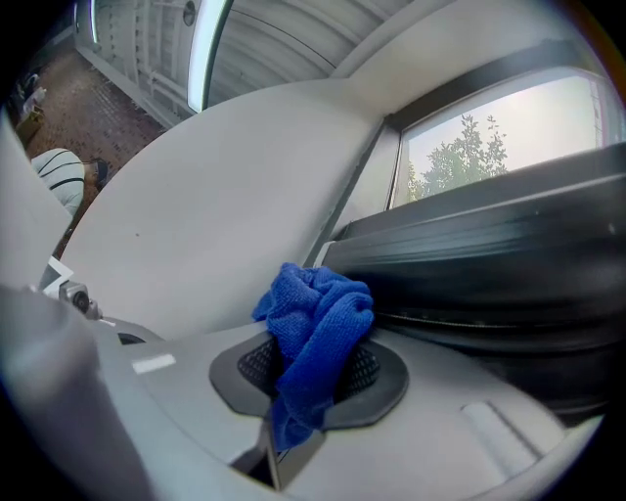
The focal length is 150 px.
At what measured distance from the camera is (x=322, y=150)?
0.270 metres

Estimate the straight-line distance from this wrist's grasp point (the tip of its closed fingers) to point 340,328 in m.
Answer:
0.045

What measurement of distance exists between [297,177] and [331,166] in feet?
0.302

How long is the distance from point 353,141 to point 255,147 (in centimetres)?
28.5

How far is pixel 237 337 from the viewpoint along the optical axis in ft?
0.219

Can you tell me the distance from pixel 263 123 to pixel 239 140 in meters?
0.065

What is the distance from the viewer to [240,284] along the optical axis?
16.0 centimetres

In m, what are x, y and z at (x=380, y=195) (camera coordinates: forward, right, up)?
(0.293, 0.146, 0.113)

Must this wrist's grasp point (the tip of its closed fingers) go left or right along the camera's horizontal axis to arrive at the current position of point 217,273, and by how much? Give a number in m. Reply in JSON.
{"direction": "left", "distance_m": 0.101}

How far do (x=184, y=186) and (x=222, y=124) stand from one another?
11.9 cm

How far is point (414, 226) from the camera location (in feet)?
0.309

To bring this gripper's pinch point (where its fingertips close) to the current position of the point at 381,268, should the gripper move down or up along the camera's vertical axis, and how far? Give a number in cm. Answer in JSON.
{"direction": "up", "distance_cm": 3.9}

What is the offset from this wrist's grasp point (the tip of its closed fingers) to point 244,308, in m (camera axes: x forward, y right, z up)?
(0.051, -0.074, -0.019)

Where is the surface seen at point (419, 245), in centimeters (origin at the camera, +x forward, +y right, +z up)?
(7.4, 6.0, 0.2)

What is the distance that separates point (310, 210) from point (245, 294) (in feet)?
0.500

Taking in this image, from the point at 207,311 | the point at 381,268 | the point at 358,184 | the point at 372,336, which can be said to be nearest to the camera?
the point at 372,336

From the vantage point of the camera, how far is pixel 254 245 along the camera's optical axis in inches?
6.96

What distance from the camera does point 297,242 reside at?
0.210 metres

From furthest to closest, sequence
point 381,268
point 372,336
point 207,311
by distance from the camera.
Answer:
point 207,311 → point 381,268 → point 372,336

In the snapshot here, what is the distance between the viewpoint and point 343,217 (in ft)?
0.706

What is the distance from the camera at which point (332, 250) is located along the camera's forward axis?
5.15 inches

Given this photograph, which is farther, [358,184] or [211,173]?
[358,184]

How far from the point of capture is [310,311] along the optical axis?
0.254 ft

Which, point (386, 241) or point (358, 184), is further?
point (358, 184)

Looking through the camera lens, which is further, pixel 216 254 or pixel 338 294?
pixel 216 254

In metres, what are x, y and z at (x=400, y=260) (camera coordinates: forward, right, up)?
(0.076, 0.049, -0.007)

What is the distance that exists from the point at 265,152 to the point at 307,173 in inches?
3.07
